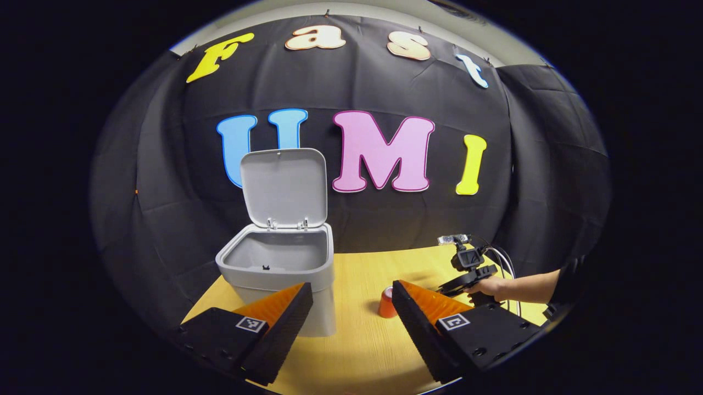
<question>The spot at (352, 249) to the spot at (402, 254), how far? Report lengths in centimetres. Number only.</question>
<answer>23.2</answer>
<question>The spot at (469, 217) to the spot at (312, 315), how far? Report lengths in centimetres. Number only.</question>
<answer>82.7</answer>
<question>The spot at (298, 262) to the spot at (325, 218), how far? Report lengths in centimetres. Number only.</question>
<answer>17.8</answer>
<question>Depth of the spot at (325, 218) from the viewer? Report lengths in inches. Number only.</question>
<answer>16.2</answer>
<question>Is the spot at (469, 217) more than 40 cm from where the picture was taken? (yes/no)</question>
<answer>Yes</answer>
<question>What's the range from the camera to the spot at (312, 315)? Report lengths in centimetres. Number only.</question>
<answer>26.5</answer>
